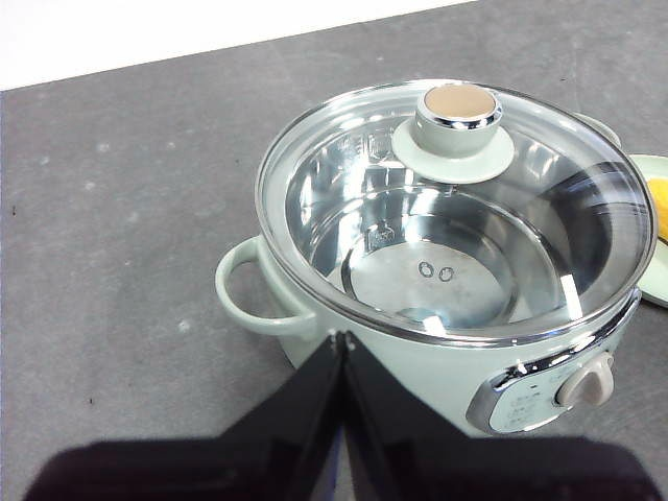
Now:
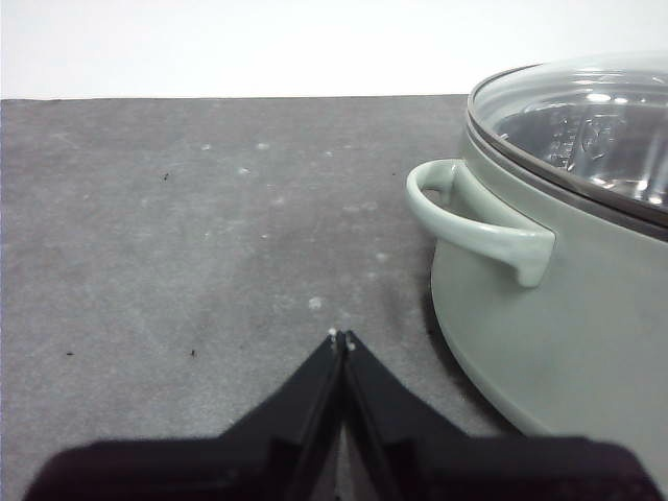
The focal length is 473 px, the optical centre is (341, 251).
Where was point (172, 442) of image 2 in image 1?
on the gripper
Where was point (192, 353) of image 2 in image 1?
[90, 401]
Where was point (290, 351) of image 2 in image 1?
[171, 377]
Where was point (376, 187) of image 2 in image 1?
[222, 181]
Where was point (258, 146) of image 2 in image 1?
[99, 148]
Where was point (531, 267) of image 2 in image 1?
[308, 333]
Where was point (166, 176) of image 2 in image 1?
[14, 210]
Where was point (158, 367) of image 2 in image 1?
[65, 422]
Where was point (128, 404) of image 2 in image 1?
hidden
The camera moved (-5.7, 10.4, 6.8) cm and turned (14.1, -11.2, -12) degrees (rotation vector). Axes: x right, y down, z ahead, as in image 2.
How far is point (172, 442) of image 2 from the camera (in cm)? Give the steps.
Same point in image 1: it moves with the camera, so can't triangulate
Estimated depth ≈ 5.7 cm
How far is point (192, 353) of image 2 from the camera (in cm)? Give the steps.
Same point in image 1: (90, 401)
Lens distortion: small
Without the rotation = (90, 401) rotated by (-14.1, 11.2, 12) degrees = (143, 472)
Shift in y = 472 - 353 = 119 px
Pixels from centre = 472 - 251 = 221 px
Depth = (focal length · move down - pixels from centre · move ahead) / shift = (473 · 10.4 - 221 · 6.8) / 119 = (4919.2 - 1502.8) / 119 = 3416.4 / 119 = 28.7 cm
